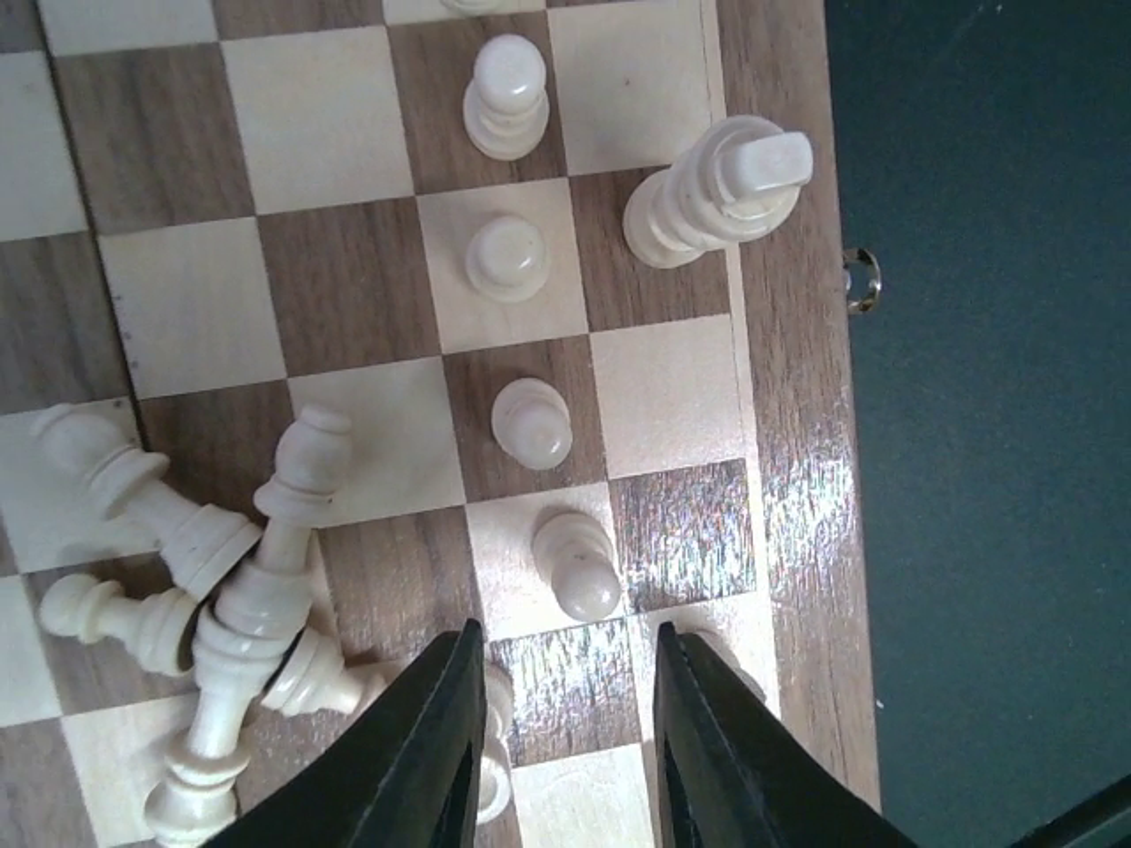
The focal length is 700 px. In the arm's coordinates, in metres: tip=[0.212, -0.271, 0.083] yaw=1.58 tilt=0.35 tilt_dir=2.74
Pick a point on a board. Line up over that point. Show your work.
Board: pixel (288, 189)
Where the gripper would land: (551, 597)
Error right in the image ≈ -0.047 m
Error up in the image ≈ 0.072 m
Image right, in the arm's axes = (cos(yaw), sin(yaw)) = (cos(1.58), sin(1.58)) = (-0.009, 1.000)
Image up, in the arm's axes = (-sin(yaw), cos(yaw)) = (-1.000, -0.009)
Move = error right · image right + error up · image up = -0.047 · (-0.009, 1.000) + 0.072 · (-1.000, -0.009) = (-0.072, -0.048) m
New position = tip + move = (0.212, -0.271) + (-0.072, -0.048) = (0.140, -0.319) m
Distance to move = √((-0.072)² + (-0.048)²) = 0.087 m
Lined up to begin with (within 0.02 m)? 0.087 ≥ 0.02, so no
